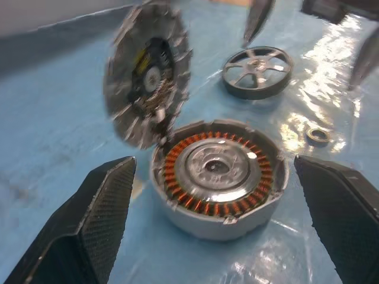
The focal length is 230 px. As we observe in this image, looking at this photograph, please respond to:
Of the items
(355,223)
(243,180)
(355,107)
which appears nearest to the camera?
(355,223)

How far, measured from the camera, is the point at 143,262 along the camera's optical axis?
0.517 ft

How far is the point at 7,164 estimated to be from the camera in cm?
23.1

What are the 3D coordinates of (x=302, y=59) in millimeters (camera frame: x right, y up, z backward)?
(171, 133, -364)

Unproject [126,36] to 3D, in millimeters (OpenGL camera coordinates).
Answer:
(-34, 55, -119)

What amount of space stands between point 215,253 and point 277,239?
0.149 feet

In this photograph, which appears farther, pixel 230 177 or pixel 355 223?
pixel 230 177

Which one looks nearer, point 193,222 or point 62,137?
point 193,222

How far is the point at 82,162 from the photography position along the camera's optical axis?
0.227m

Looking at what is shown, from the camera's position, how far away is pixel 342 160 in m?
0.218

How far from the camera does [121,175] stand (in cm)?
8.6

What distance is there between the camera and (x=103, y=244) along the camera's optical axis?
0.069 metres

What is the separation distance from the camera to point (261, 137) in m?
0.179

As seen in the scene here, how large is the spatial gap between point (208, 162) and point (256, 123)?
106mm

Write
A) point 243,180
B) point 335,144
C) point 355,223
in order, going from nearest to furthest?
point 355,223 → point 243,180 → point 335,144

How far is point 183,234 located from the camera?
0.171m

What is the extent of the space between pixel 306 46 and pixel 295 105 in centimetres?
19.1

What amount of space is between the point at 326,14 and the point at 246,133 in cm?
10.6

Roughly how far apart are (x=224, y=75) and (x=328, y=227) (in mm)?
253

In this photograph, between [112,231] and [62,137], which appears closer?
[112,231]

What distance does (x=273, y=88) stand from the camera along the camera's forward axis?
0.274 m

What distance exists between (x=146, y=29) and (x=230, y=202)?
0.114 meters

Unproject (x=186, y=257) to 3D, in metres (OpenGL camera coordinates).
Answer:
(-0.004, -0.079, -0.160)
